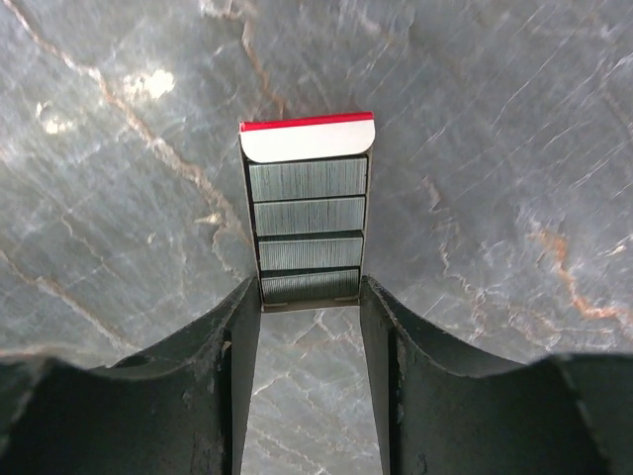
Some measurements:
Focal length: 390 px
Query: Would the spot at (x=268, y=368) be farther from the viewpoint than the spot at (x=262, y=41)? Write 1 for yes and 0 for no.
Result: 1
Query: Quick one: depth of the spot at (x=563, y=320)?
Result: The z-distance from the camera to the spot at (x=563, y=320) is 19.3 cm.
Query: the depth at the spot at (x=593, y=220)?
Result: Relative to the camera, the spot at (x=593, y=220) sits at a depth of 15.7 cm.
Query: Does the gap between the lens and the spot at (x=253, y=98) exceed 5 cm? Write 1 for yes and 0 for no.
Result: 1
